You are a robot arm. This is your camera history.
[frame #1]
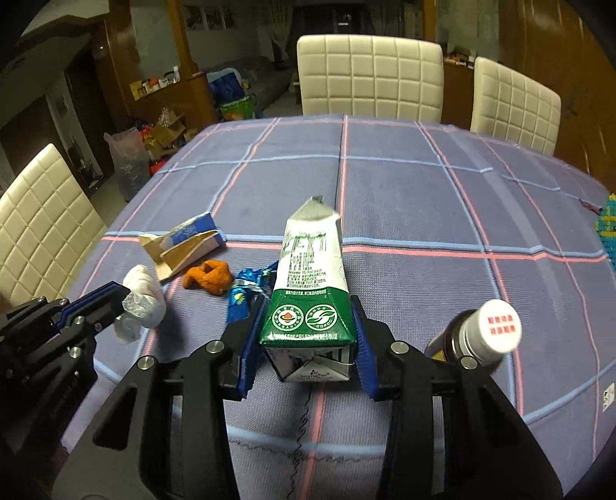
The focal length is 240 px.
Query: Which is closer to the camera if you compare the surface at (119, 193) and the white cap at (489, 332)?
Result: the white cap at (489, 332)
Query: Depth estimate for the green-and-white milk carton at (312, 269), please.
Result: 119 mm
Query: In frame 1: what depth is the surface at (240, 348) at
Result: 78 mm
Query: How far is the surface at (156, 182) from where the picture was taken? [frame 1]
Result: 357 mm
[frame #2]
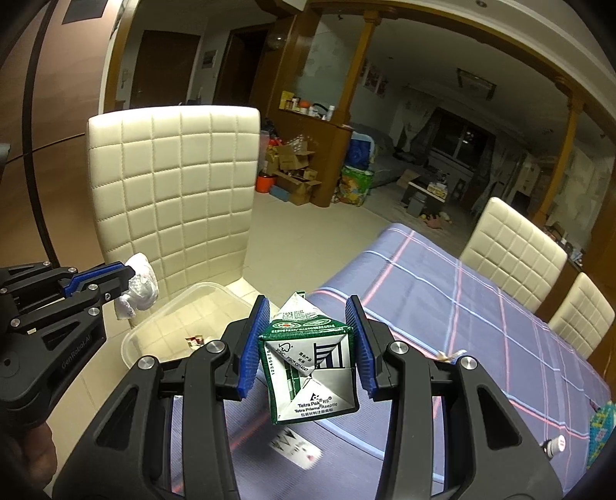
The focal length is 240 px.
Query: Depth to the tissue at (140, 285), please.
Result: 149 mm
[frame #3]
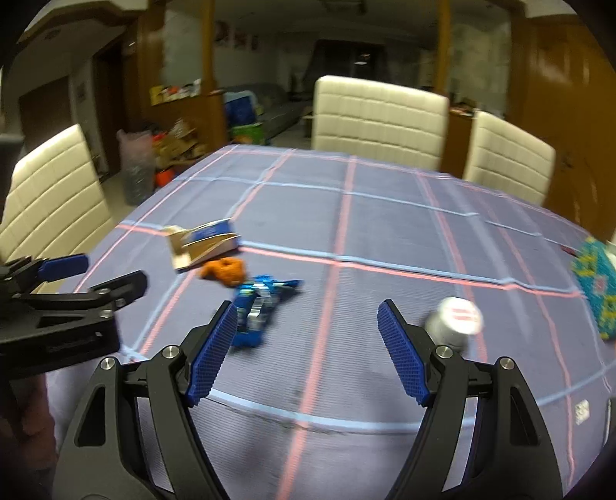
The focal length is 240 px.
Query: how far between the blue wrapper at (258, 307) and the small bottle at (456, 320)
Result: 148 mm
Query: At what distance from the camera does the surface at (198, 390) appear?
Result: 63 mm
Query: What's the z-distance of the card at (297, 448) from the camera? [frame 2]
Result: 156 mm
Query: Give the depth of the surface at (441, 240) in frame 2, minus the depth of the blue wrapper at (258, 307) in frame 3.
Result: 2520 mm
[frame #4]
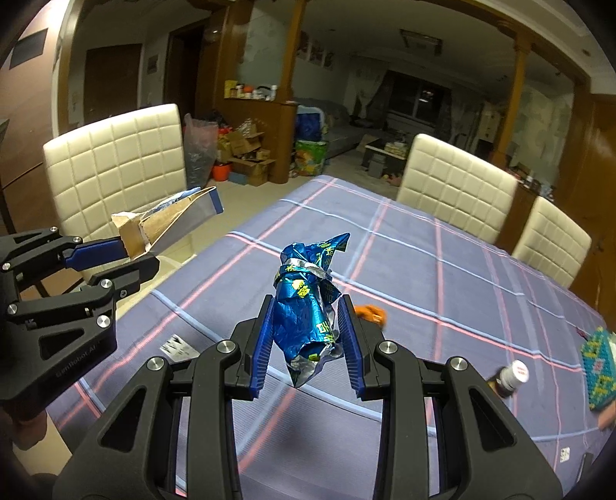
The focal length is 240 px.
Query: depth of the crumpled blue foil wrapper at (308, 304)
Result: 102 mm
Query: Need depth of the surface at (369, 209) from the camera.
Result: 550 mm
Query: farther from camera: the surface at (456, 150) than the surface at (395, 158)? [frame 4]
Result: no
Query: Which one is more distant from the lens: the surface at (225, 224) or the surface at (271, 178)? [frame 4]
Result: the surface at (271, 178)
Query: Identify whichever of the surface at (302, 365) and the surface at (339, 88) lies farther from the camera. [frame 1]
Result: the surface at (339, 88)
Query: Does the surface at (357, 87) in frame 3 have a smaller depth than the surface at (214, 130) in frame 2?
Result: no
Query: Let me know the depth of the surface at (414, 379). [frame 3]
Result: 69 mm
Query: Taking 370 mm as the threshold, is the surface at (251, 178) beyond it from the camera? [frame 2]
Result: yes
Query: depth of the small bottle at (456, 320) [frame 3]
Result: 123 mm
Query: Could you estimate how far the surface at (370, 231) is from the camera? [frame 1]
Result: 226 mm
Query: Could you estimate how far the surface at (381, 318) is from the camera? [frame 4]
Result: 271 mm
